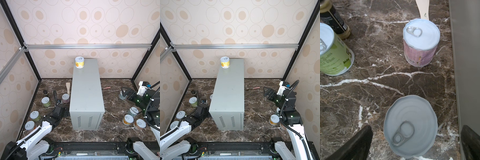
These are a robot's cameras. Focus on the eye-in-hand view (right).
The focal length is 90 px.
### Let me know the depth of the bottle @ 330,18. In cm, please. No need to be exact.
~22 centimeters

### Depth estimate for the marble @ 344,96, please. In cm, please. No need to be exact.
~21 centimeters

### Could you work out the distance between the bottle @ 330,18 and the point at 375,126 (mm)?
~226 millimeters

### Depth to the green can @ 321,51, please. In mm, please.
~178 millimeters

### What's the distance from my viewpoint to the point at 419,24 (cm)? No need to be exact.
~18 centimeters

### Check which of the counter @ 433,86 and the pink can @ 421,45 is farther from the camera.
the counter

